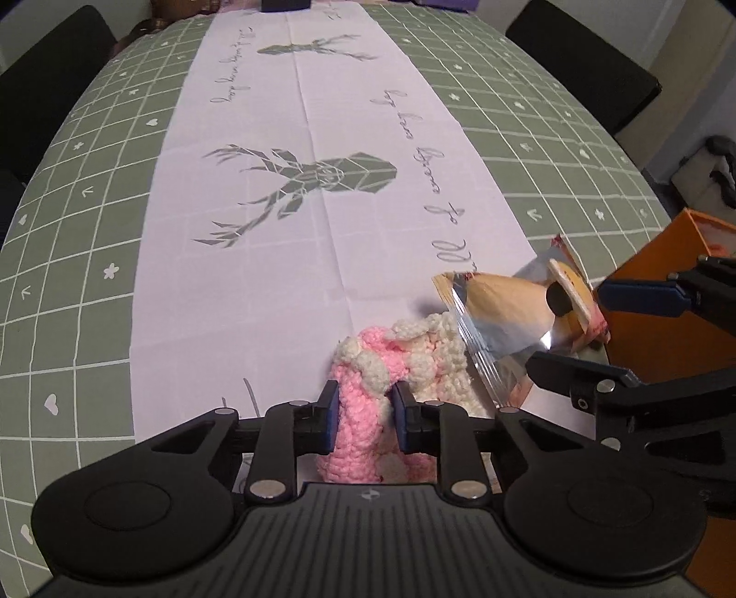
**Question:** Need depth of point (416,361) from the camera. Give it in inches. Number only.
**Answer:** 6.3

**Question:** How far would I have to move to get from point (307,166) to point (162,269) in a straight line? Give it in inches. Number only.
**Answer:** 5.3

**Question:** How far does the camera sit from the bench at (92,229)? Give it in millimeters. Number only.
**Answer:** 202

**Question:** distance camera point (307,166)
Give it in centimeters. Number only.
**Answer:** 25.2

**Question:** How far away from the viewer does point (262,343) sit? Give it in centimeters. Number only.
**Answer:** 18.8

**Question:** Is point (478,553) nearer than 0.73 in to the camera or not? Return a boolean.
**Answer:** false

